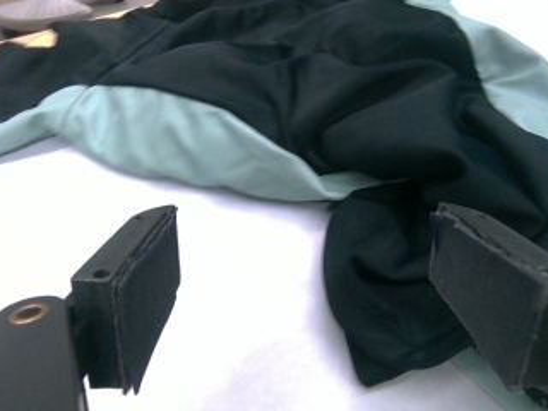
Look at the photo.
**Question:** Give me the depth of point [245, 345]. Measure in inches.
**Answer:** 6.1 in

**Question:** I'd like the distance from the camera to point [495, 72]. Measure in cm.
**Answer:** 22.4 cm

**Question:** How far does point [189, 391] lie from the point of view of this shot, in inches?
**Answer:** 5.6 in

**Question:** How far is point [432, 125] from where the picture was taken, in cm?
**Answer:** 16.6 cm

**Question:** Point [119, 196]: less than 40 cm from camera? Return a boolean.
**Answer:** true

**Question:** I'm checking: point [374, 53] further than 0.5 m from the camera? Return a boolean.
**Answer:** false

